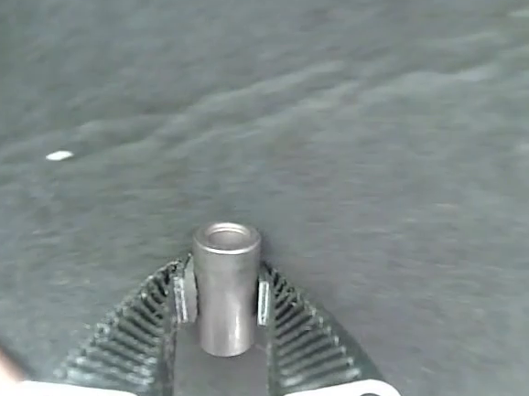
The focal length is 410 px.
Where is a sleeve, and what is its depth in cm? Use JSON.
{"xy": [226, 286], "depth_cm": 11.2}
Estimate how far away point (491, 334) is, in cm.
13.6
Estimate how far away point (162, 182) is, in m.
0.12
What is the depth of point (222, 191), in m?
0.12
